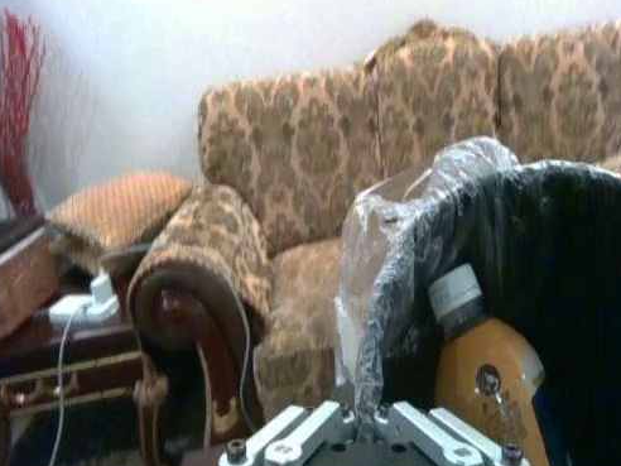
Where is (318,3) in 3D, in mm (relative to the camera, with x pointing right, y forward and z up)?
(42, 1904, 782)

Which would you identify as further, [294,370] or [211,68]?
[211,68]

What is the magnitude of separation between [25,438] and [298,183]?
4.079 feet

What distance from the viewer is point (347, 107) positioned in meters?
1.72

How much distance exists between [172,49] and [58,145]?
0.62m

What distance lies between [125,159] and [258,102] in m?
0.73

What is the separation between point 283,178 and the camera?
1.71 m

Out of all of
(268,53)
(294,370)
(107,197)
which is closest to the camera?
(294,370)

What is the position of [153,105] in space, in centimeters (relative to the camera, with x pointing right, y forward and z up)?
(-71.8, 196.1, 43.7)

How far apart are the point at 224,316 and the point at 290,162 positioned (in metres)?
0.66

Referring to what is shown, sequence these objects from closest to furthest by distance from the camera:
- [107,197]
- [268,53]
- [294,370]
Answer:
1. [294,370]
2. [107,197]
3. [268,53]

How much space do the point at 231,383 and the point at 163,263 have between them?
0.33 meters

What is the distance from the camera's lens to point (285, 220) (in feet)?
5.63

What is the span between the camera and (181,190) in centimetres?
171.1

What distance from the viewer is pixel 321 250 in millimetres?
1652

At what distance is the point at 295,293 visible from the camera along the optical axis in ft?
4.60

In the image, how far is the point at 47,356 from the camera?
1.32 meters

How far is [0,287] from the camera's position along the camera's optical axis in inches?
51.54

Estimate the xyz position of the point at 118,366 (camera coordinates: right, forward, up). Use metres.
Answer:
(-0.616, 1.344, -0.324)

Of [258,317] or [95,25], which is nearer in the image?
[258,317]

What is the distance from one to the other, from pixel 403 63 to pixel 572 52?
0.73 meters

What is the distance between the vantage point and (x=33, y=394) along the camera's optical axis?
4.423ft

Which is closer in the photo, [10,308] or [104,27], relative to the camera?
[10,308]
